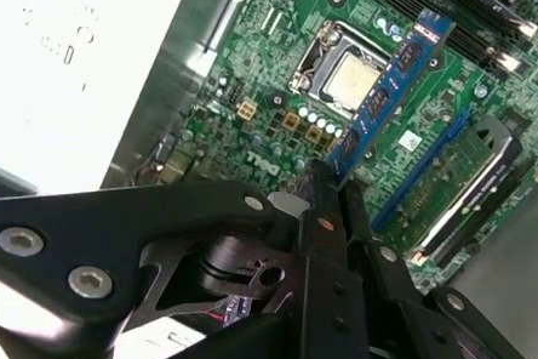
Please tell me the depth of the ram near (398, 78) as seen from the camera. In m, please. 0.152
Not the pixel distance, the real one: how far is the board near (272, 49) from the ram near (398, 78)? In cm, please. 18.3
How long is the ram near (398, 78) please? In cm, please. 5.8
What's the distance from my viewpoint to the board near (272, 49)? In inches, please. 12.4
